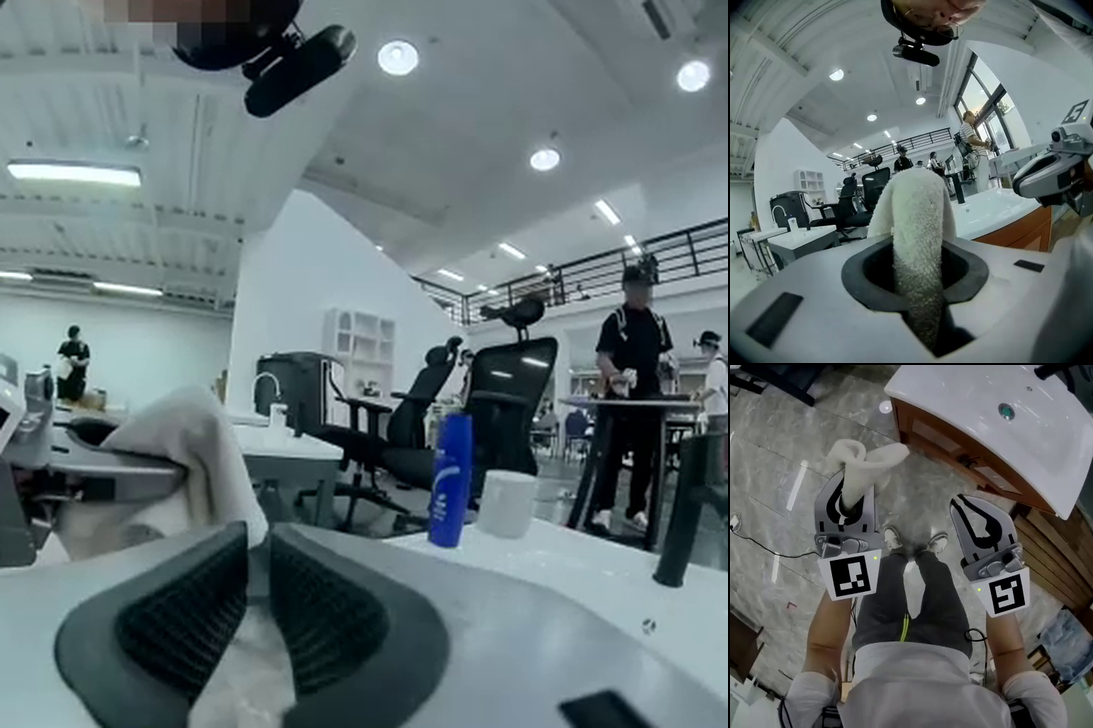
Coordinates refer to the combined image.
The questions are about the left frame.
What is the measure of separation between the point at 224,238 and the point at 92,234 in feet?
6.675

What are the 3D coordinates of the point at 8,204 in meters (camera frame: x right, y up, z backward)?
(-3.885, 1.994, -1.714)

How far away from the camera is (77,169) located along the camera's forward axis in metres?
1.483

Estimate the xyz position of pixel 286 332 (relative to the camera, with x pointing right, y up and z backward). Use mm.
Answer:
(-923, 385, -3596)

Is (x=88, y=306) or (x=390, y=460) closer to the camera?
(x=390, y=460)

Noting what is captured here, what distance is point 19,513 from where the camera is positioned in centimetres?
9.1

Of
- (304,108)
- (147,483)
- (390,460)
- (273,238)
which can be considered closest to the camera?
(147,483)

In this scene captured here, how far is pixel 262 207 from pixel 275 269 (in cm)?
88.7

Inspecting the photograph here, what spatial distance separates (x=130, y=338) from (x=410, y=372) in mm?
4939

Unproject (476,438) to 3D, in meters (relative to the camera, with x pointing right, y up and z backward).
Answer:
(0.592, -0.374, -1.622)

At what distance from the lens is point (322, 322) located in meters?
4.008

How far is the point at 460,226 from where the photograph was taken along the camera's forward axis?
7.598 metres

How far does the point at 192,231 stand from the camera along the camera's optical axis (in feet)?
9.968

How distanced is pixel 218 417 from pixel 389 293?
4.822m

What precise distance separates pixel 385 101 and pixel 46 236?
5617 mm

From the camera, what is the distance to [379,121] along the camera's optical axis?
4.533m

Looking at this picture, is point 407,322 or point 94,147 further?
point 407,322

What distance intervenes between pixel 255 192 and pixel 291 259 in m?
1.156

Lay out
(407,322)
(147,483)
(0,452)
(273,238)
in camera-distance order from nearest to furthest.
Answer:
(0,452), (147,483), (273,238), (407,322)

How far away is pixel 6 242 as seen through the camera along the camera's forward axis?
240.3 cm

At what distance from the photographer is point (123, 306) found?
14.439 ft

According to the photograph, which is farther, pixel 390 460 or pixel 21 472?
pixel 390 460

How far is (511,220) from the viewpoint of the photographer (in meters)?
6.619
